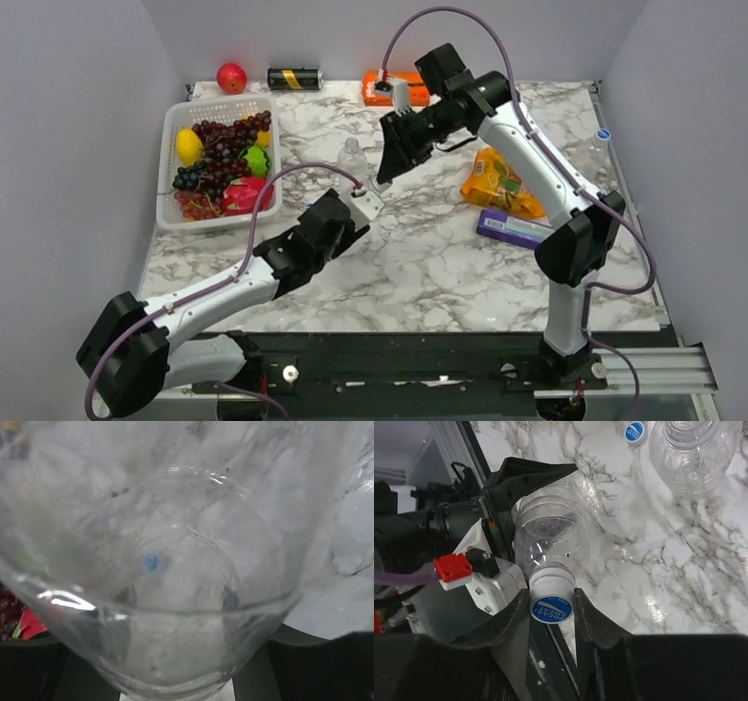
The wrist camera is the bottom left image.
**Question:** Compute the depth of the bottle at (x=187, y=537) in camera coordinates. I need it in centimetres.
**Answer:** Roughly 28.5 centimetres

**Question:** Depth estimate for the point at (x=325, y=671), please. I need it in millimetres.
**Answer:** Roughly 42 millimetres

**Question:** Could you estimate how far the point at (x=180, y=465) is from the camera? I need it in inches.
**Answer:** Roughly 11.0 inches

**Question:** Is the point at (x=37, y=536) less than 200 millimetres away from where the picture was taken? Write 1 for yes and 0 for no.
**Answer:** 0

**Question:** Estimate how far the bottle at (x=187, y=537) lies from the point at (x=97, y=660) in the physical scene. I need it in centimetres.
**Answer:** Roughly 21.5 centimetres

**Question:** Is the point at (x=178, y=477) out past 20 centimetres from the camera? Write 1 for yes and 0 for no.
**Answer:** 1

